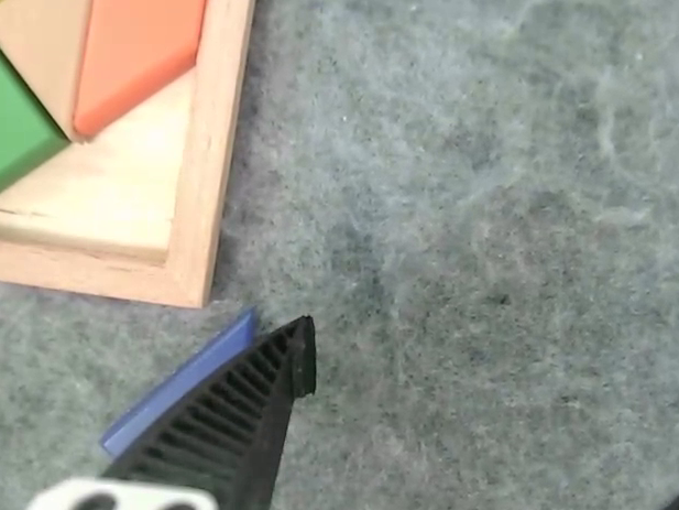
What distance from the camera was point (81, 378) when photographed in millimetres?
132

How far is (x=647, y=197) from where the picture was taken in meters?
0.14

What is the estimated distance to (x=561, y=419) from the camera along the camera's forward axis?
14.3 centimetres

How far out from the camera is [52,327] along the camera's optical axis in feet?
0.43

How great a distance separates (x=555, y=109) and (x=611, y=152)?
0.79 inches

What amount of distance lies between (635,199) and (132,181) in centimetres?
13.7

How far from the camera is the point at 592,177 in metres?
0.14

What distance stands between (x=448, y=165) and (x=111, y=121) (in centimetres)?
8.9

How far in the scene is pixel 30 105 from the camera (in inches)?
4.62

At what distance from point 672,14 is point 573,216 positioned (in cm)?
6.3

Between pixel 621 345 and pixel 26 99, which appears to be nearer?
pixel 26 99

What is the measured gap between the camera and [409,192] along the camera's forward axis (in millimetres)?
138

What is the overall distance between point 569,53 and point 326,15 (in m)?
0.07

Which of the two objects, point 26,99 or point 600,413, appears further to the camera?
point 600,413

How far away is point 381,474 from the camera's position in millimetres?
139

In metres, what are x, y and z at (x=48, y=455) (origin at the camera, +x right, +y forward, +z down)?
(-0.077, 0.132, 0.053)

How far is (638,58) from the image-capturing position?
5.51 inches

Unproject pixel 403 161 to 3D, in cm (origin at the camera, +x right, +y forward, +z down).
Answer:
(1.8, 13.7, -2.6)

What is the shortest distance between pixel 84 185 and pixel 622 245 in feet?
0.48

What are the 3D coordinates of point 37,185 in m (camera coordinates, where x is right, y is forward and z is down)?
(-0.077, 0.127, -0.018)

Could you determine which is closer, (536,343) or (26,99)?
(26,99)
